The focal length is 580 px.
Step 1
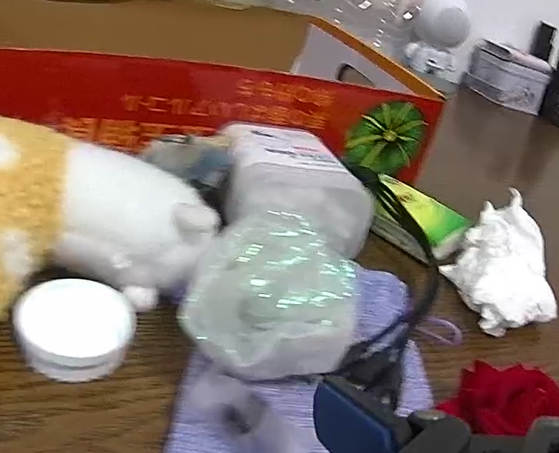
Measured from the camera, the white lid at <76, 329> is 18.8 cm away.
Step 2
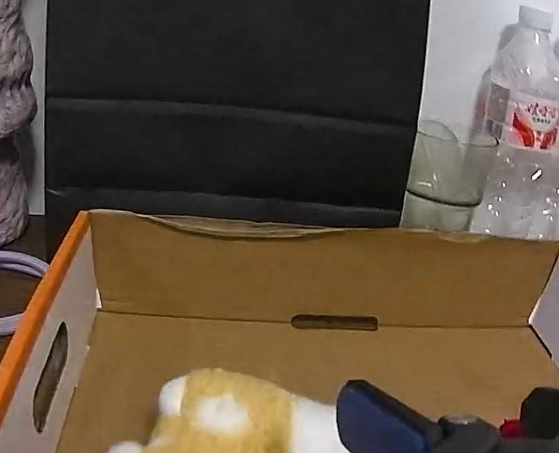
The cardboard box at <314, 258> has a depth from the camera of 36.5 cm.
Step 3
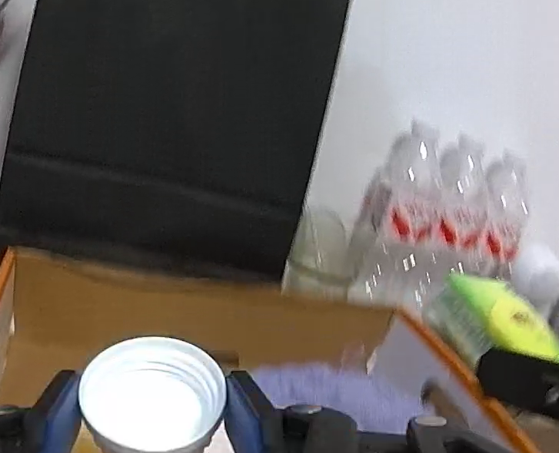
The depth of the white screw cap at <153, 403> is 13.7 cm.
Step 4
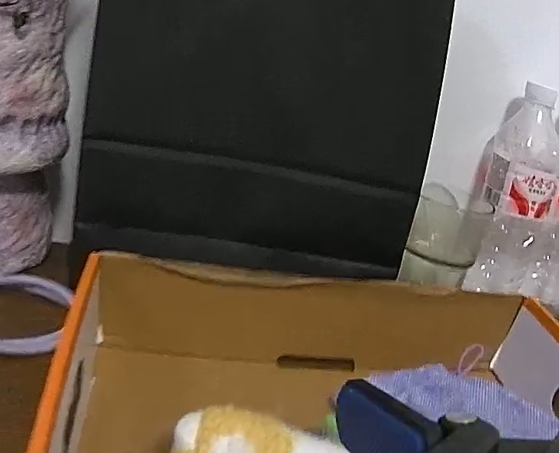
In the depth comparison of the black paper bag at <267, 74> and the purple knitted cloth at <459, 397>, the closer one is the purple knitted cloth.
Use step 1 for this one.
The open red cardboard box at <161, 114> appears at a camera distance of 31.8 cm.
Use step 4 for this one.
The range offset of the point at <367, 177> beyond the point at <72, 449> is 16.3 cm.
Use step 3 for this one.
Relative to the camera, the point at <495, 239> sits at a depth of 63.2 cm.
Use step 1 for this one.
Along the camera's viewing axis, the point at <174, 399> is 19.5 cm out.
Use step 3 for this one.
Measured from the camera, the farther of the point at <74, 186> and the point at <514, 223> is the point at <514, 223>.
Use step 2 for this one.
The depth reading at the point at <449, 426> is 10.1 cm.
